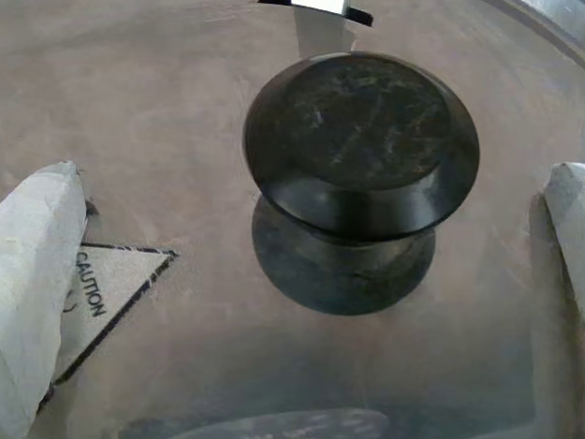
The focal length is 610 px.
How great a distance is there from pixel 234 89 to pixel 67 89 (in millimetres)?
43

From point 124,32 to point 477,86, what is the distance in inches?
3.75

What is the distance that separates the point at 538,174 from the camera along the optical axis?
0.484 ft

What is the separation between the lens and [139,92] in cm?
15.3

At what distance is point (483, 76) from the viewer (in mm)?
162

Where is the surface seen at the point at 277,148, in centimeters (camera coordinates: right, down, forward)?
(-0.3, -1.3, 10.9)

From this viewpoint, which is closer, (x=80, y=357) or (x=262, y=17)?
(x=80, y=357)

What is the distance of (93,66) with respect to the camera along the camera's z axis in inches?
6.17

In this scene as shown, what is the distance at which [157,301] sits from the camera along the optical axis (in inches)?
5.01

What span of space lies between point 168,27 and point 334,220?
8.8 centimetres

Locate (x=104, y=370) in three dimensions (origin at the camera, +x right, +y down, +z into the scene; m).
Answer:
(-0.037, 0.030, 0.119)

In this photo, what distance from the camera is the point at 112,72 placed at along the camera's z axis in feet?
0.511

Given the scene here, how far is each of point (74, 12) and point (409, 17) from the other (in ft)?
0.308

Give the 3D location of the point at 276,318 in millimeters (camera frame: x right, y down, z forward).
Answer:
(-3, 20, 125)

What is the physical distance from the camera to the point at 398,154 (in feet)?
0.357

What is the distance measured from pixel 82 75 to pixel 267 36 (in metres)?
0.050

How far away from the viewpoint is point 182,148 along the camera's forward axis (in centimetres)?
14.6

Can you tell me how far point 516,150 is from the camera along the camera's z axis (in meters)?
0.151
